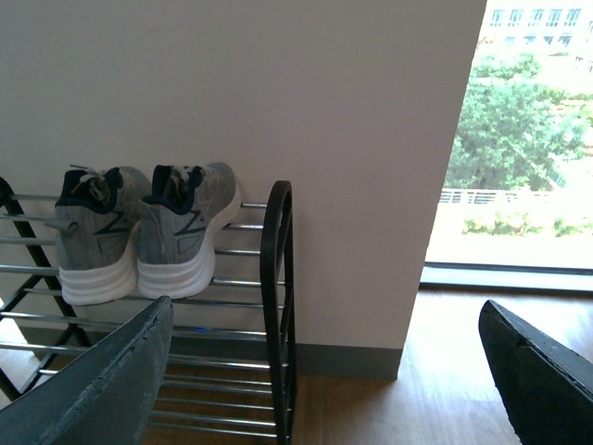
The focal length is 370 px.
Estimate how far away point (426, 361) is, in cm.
94.2
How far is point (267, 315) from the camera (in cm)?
39.9
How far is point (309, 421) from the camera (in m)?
0.81
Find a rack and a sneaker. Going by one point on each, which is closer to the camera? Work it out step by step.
Rack: pixel (208, 399), depth ~ 81.2 cm
Sneaker: pixel (195, 201), depth ~ 38.8 cm
Comparison: 38.8 < 81.2
Closer: sneaker
